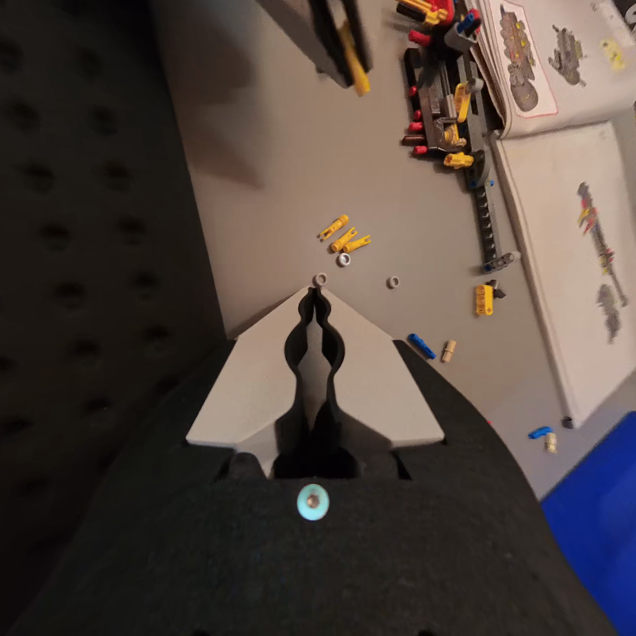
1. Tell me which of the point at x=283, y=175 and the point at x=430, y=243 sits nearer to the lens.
The point at x=283, y=175.
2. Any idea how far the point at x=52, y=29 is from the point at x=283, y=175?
About 97 mm.
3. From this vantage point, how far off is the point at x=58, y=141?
About 97 mm.
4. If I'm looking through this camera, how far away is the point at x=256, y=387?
About 78 mm.
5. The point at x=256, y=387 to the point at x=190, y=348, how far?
About 50 mm.
